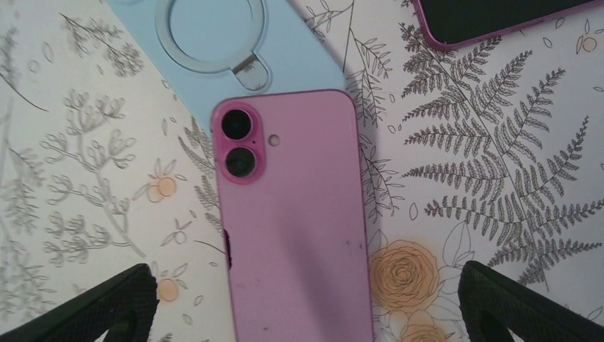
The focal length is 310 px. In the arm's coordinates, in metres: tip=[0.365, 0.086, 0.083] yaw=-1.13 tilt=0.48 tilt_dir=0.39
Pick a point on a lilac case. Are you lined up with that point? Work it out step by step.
Lilac case: pixel (290, 206)
Spot straight below the gripper: (308, 246)
Error right in the image ~ -0.008 m
Error up in the image ~ 0.019 m
Image right, in the arm's axes = (cos(yaw), sin(yaw)) = (cos(-1.13), sin(-1.13)) = (0.427, -0.904)
Image up, in the arm's axes = (-sin(yaw), cos(yaw)) = (0.904, 0.427)
Move = error right * image right + error up * image up = -0.008 * (0.427, -0.904) + 0.019 * (0.904, 0.427) = (0.014, 0.015) m
Target = tip + move = (0.365, 0.086) + (0.014, 0.015) = (0.379, 0.101) m
Length of the move = sqrt(0.014**2 + 0.015**2) = 0.021 m
Lined up (within 0.02 m)? 0.021 >= 0.02, so no
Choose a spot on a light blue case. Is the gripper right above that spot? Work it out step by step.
Light blue case: pixel (263, 57)
Spot straight below the gripper: (308, 246)
Error right in the image ~ -0.022 m
Error up in the image ~ 0.096 m
Image right, in the arm's axes = (cos(yaw), sin(yaw)) = (cos(-1.13), sin(-1.13)) = (0.427, -0.904)
Image up, in the arm's axes = (-sin(yaw), cos(yaw)) = (0.904, 0.427)
Move = error right * image right + error up * image up = -0.022 * (0.427, -0.904) + 0.096 * (0.904, 0.427) = (0.077, 0.061) m
Target = tip + move = (0.365, 0.086) + (0.077, 0.061) = (0.442, 0.147) m
Length of the move = sqrt(0.077**2 + 0.061**2) = 0.098 m
Lined up (within 0.02 m)? 0.098 >= 0.02, so no
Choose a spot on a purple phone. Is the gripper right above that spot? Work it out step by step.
Purple phone: pixel (460, 23)
Spot straight below the gripper: (308, 246)
Error right in the image ~ 0.080 m
Error up in the image ~ 0.113 m
Image right, in the arm's axes = (cos(yaw), sin(yaw)) = (cos(-1.13), sin(-1.13)) = (0.427, -0.904)
Image up, in the arm's axes = (-sin(yaw), cos(yaw)) = (0.904, 0.427)
Move = error right * image right + error up * image up = 0.080 * (0.427, -0.904) + 0.113 * (0.904, 0.427) = (0.136, -0.024) m
Target = tip + move = (0.365, 0.086) + (0.136, -0.024) = (0.501, 0.062) m
Length of the move = sqrt(0.136**2 + (-0.024)**2) = 0.138 m
Lined up (within 0.02 m)? 0.138 >= 0.02, so no
